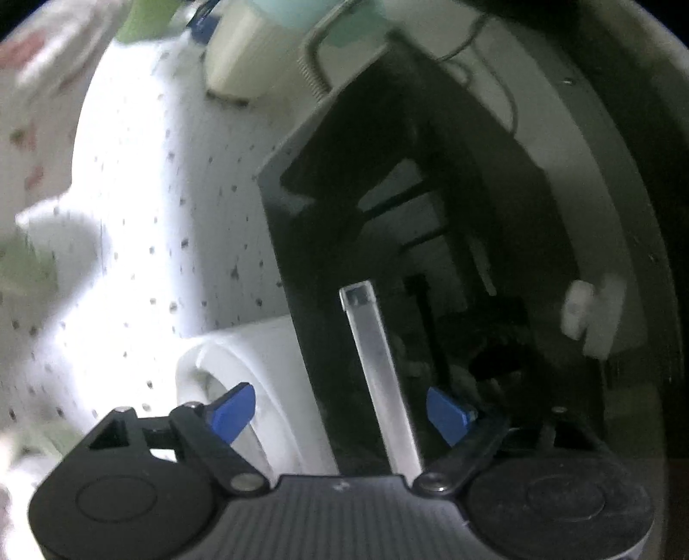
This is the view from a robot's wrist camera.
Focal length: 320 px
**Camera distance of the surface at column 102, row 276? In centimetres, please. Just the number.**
49.4

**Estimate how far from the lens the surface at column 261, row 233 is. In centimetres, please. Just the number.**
75.9

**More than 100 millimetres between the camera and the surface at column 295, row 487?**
no

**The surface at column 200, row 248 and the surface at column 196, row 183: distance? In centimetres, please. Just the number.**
17.1

